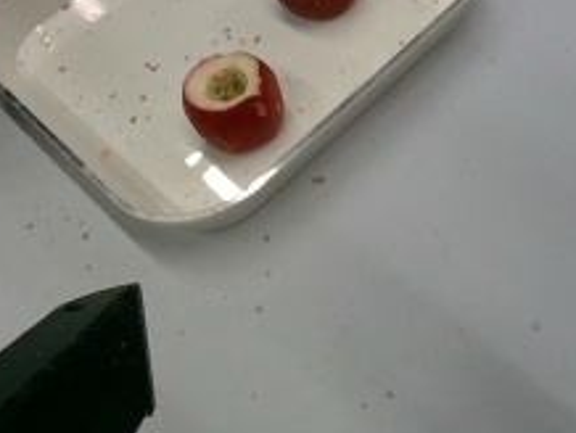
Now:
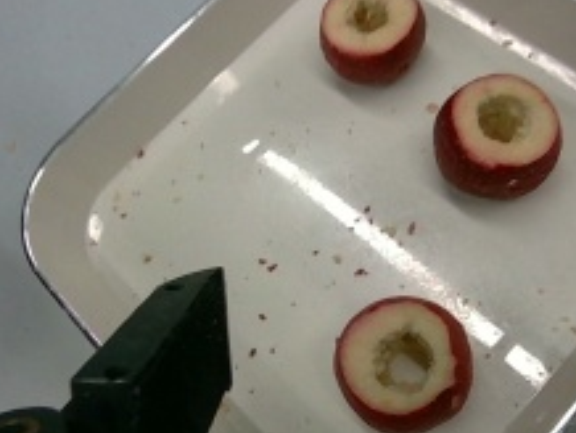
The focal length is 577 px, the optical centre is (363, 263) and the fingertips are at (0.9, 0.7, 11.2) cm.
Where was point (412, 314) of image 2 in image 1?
[236, 58]
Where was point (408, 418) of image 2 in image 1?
[226, 115]
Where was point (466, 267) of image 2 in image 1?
[293, 62]
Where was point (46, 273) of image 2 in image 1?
out of view
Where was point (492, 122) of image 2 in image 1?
out of view
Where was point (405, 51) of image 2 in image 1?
out of view
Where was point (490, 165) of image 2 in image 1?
out of view
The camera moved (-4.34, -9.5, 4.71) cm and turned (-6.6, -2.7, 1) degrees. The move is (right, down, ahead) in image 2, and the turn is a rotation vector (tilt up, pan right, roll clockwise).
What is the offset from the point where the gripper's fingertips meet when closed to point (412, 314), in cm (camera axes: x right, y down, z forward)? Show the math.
Match in image 1: (236, 58)
Lens distortion: small
Without the rotation = (236, 58) rotated by (6.6, 2.7, -1) degrees = (254, -16)
Parallax in y = -16 - 314 = -330 px
Pixels from centre = -16 - 263 = -279 px
Depth = (focal length * move down - pixels from centre * move ahead) / parallax = (577 * (-9.5) - (-279) * 4.71) / (-330) = (-5481.5 - (-1314.09)) / (-330) = -4167.41 / (-330) = 12.6 cm
Right of the camera = (x - centre x) * depth / focal length = (412 - 363) * 12.6 / 577 = 1.1 cm
Down from the camera = (y - centre y) * depth / focal length = (314 - 263) * 12.6 / 577 = 1.1 cm
From the fingertips = (right, down, depth) - fingertips = (1.1, 1.1, 12.6) - (0.9, 0.7, 11.2) = (0.2, 0.4, 1.4) cm
Between the fingers? maybe
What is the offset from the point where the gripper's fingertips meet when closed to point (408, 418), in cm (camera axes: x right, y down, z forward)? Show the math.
Match in image 1: (226, 115)
Lens distortion: small
Without the rotation = (226, 115) rotated by (6.6, 2.7, -1) degrees = (247, 46)
Parallax in y = 46 - 418 = -372 px
Pixels from centre = 46 - 263 = -217 px
Depth = (focal length * move down - pixels from centre * move ahead) / parallax = (577 * (-9.5) - (-217) * 4.71) / (-372) = (-5481.5 - (-1022.07)) / (-372) = -4459.43 / (-372) = 12.0 cm
Right of the camera = (x - centre x) * depth / focal length = (408 - 363) * 12.0 / 577 = 0.9 cm
Down from the camera = (y - centre y) * depth / focal length = (418 - 263) * 12.0 / 577 = 3.2 cm
From the fingertips = (right, down, depth) - fingertips = (0.9, 3.2, 12.0) - (0.9, 0.7, 11.2) = (0.0, 2.5, 0.8) cm
Between the fingers? no
